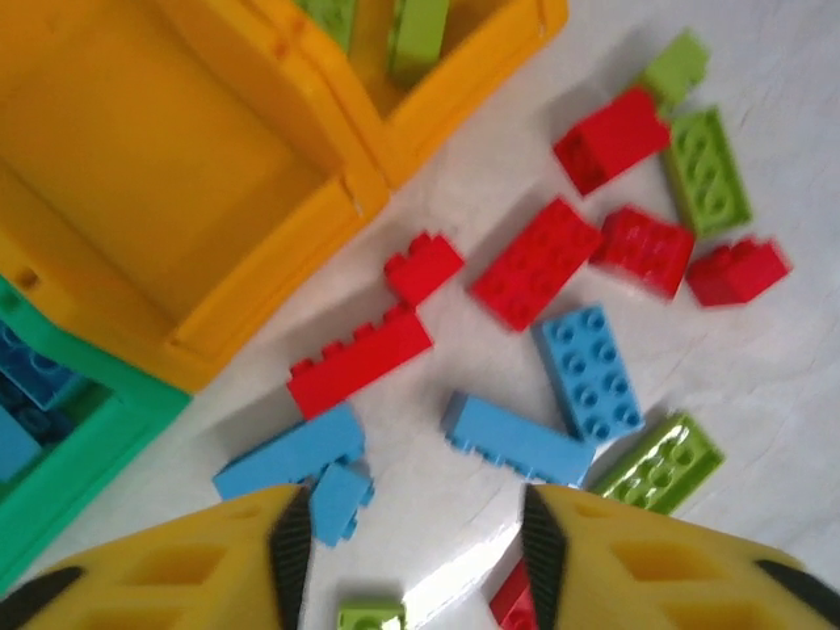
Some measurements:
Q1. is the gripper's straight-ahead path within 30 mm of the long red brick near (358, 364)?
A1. no

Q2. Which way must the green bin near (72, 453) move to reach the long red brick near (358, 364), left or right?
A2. right

